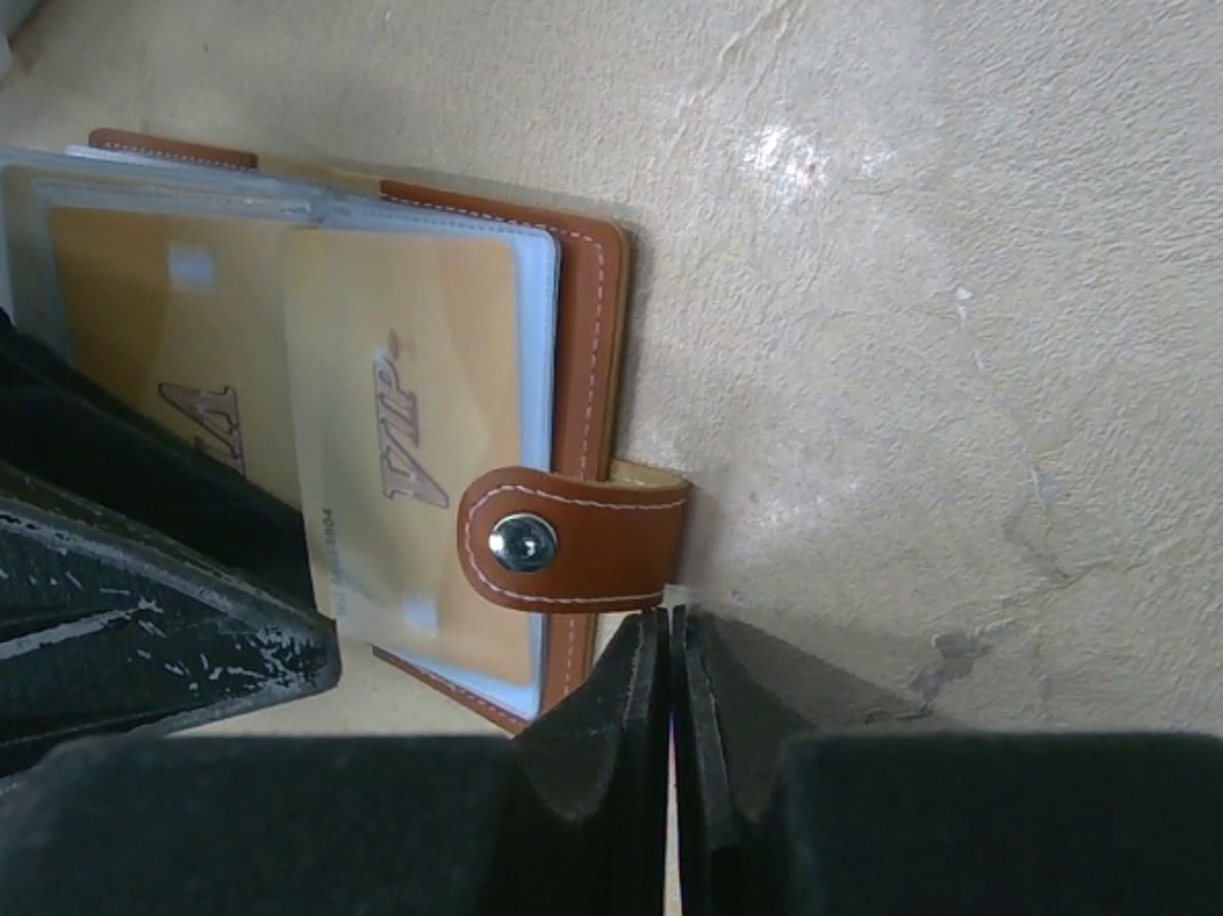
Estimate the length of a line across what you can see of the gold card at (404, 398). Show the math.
Real span ≈ 8.1 cm
Opposite edges: (397, 235), (416, 654)
Span in the image = √((416 - 397)² + (654 - 235)²) = 419 px
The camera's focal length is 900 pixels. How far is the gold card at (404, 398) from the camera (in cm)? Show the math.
Distance = focal length × real span / span in the image = 900 × 8.1 / 419 = 17.4 cm
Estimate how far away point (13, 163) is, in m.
0.165
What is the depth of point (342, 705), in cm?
21.6
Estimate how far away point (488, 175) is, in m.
0.161
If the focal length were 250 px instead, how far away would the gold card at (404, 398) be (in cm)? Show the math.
Distance = focal length × real span / span in the image = 250 × 8.1 / 419 = 4.8 cm
